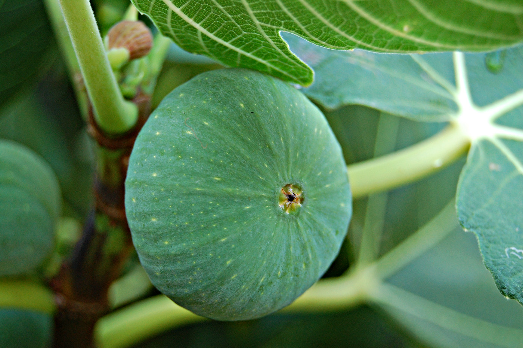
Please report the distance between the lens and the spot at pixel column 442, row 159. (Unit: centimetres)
14.7
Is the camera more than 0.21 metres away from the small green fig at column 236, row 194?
no
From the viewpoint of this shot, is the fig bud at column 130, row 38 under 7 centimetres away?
no
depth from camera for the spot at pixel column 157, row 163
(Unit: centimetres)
11.0
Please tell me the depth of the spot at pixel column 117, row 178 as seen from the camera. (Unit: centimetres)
13.1
